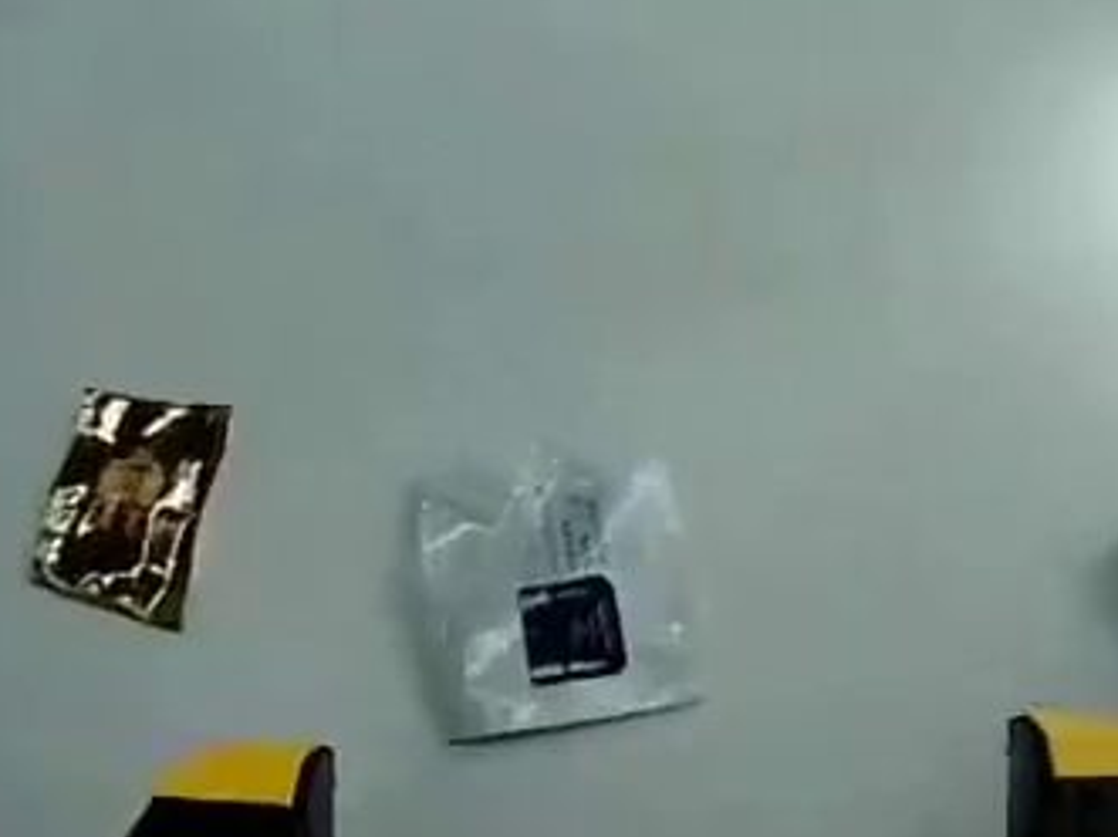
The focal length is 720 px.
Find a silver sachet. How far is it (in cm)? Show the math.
Position in the image: (548, 602)
Opposite edges: (425, 605), (680, 576)
Apparent size = sqrt((680 - 425)^2 + (605 - 576)^2) = 257 px
Physical size ≈ 6.0 cm
Distance = focal length * physical size / apparent size = 720 * 6.0 / 257 = 16.8 cm
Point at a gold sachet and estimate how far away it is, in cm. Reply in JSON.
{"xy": [133, 504], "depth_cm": 16.0}
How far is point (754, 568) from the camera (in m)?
0.166
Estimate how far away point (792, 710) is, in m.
0.150
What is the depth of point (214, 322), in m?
0.189
